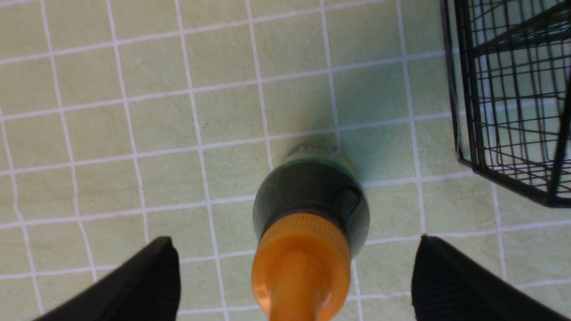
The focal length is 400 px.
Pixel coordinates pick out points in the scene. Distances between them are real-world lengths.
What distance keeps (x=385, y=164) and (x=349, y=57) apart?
0.07m

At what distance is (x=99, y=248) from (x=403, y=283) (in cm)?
21.1

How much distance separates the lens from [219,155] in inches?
10.54

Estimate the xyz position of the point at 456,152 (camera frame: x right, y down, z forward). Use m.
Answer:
(0.104, -0.008, 0.250)

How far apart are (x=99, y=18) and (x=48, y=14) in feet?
0.12

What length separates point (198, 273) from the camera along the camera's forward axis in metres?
0.28

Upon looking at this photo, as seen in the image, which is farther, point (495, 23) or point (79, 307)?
point (495, 23)

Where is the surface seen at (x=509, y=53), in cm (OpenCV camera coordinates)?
(13.1, -6.6, 23.9)

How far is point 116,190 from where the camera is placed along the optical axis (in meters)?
0.28

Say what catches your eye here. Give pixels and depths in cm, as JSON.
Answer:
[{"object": "orange cap", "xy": [301, 267], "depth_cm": 10.8}]

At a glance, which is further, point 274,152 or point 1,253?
point 1,253

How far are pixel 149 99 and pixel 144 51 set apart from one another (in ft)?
0.10

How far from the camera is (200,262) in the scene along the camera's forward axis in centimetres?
27.9

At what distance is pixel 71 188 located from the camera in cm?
28.2

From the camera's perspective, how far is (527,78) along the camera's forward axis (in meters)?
0.24

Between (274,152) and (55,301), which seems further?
(55,301)

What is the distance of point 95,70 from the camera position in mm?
269

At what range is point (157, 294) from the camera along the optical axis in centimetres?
10.1
